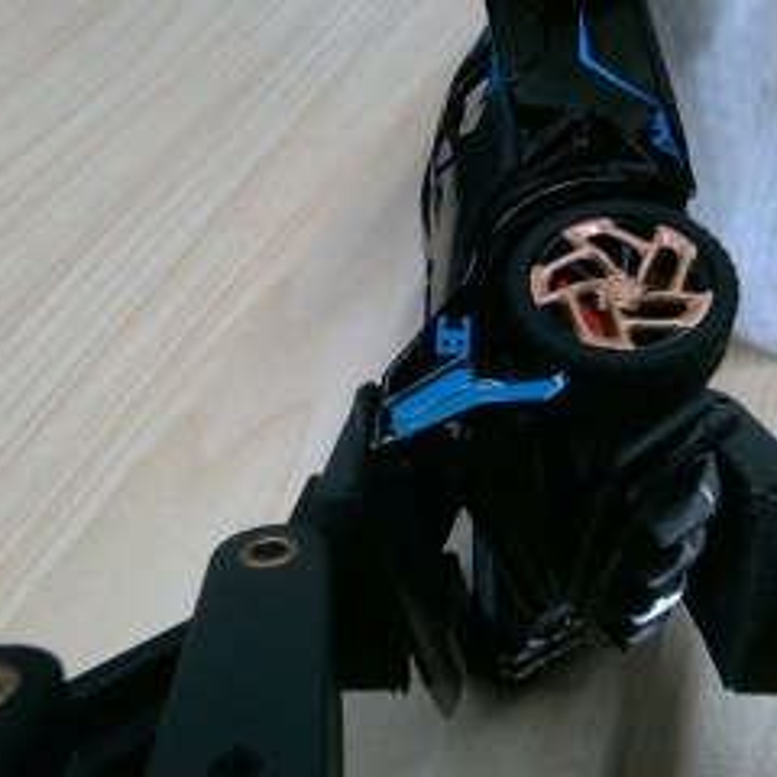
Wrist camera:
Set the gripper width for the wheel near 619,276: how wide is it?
I'd estimate 0.9 inches.
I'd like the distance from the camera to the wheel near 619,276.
It's roughly 2.9 inches from the lens.
